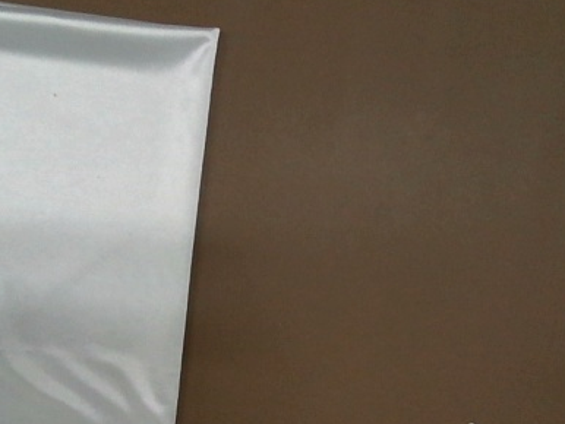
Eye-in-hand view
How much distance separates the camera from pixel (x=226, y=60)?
54.9 cm

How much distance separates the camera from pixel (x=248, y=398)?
55.8 cm

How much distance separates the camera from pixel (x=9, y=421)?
54.7 cm

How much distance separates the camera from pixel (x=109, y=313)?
54.9 cm

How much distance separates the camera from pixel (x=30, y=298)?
54.6 cm

